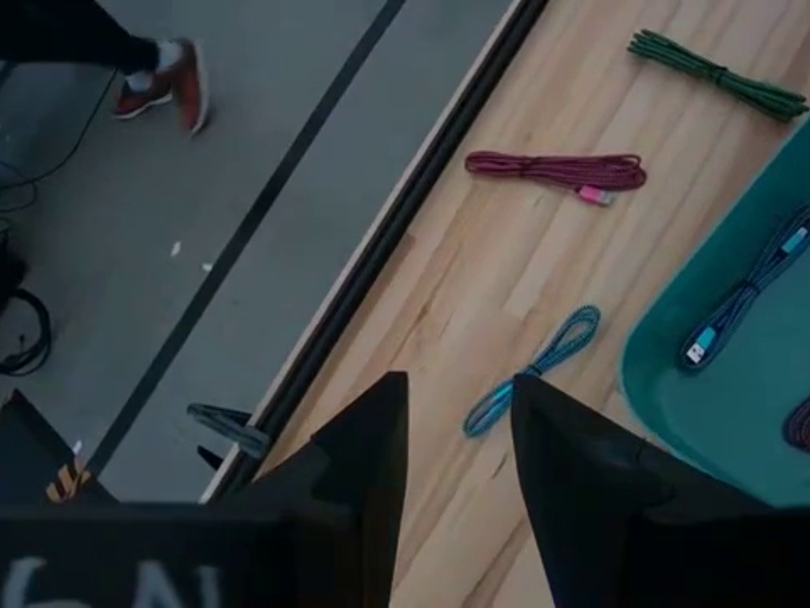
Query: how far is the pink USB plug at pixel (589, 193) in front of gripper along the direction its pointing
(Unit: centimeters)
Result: 41.5 cm.
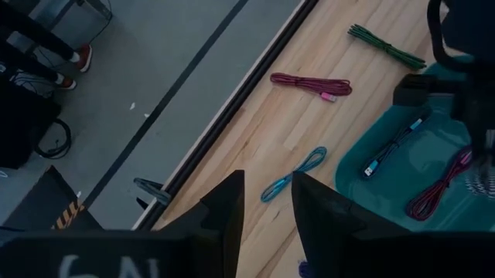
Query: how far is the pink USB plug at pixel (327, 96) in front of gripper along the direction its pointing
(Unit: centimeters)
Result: 41.1 cm.
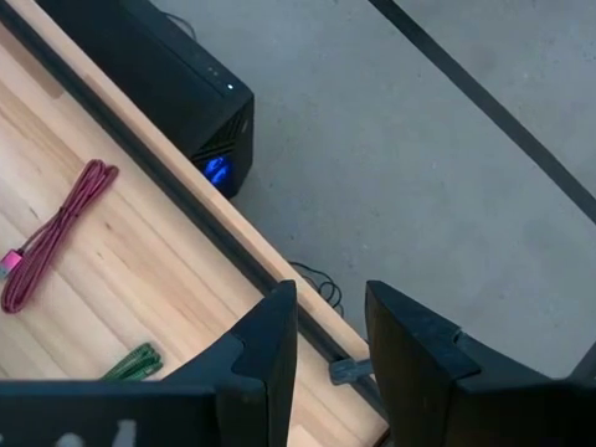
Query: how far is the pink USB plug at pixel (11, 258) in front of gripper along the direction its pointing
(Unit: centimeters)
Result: 26.1 cm.
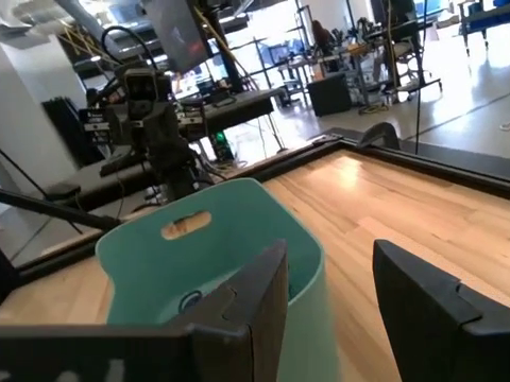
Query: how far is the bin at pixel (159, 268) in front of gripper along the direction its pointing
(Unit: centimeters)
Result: 25.6 cm.
